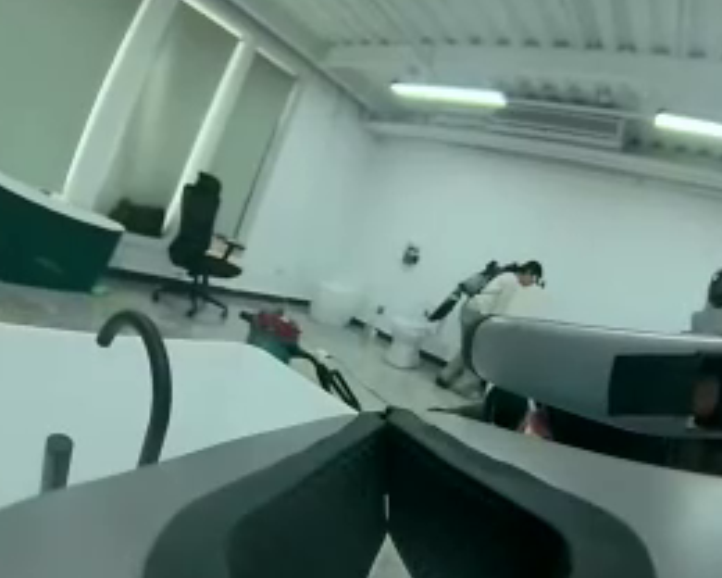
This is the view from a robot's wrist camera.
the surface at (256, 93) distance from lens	3.92 m
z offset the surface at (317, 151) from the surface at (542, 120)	1.30 m
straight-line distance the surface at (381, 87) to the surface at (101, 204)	3.25 m
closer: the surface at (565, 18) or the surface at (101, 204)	the surface at (565, 18)
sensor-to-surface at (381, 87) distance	4.47 m
